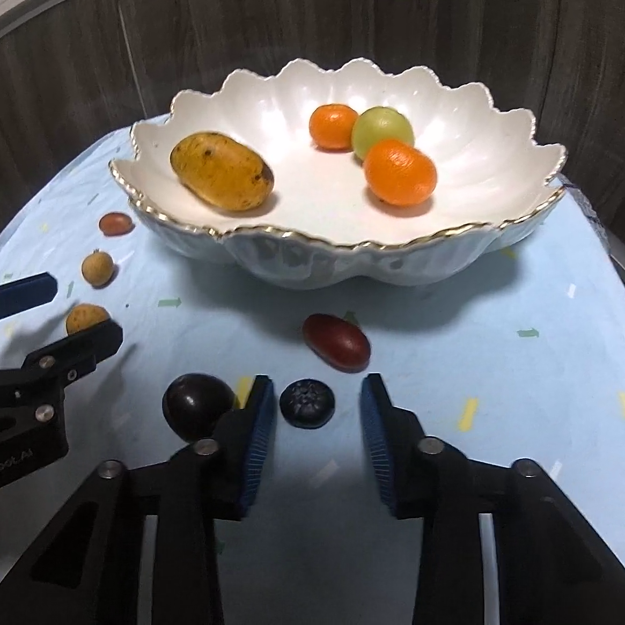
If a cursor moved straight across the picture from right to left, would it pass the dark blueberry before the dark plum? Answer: yes
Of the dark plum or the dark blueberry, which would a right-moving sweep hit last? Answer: the dark blueberry
